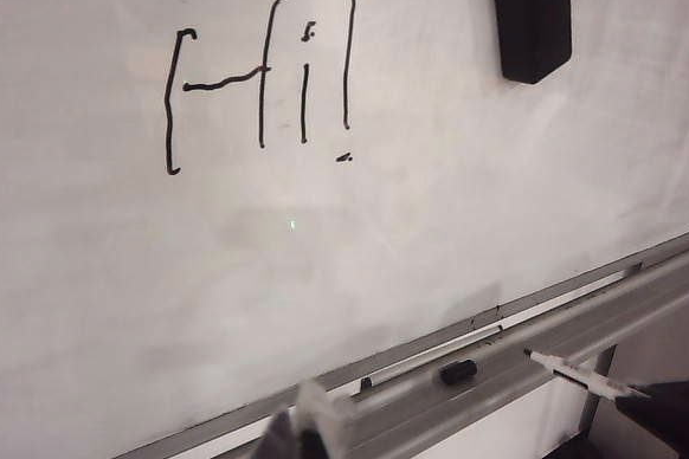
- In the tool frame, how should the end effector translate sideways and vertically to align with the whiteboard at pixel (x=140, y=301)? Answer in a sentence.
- It's 110 millimetres to the left and 115 millimetres down in the gripper's frame.
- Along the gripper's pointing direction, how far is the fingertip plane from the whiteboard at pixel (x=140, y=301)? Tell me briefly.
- 182 millimetres along the approach axis.
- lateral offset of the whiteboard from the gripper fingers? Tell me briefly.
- 110 millimetres to the left.
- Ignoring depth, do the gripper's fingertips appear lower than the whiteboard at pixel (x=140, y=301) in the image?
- Yes.
